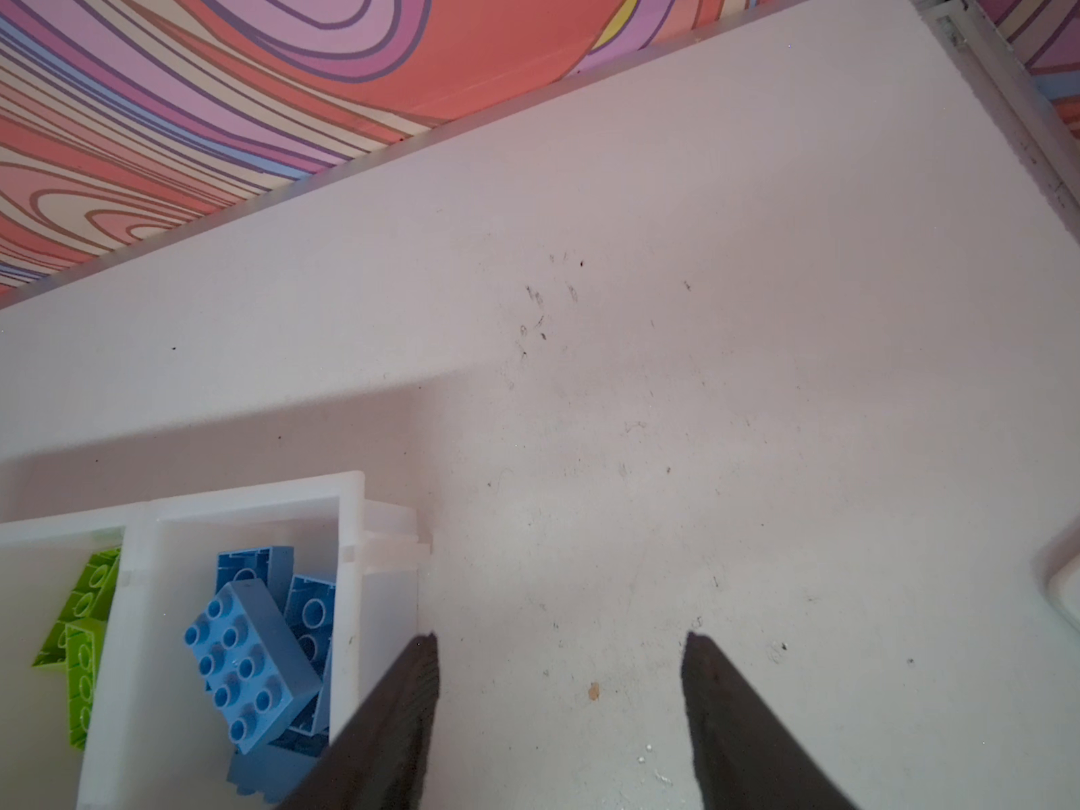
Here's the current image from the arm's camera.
After a horizontal mirror of the image, is the blue lego located at 252,665 found to the right or left of the lime green lego located at 86,631? Answer in JSON.

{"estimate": "left"}

Which way, left or right, is the wrong direction to pan the camera to centre the blue lego located at 252,665? Answer in JSON.

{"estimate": "right"}

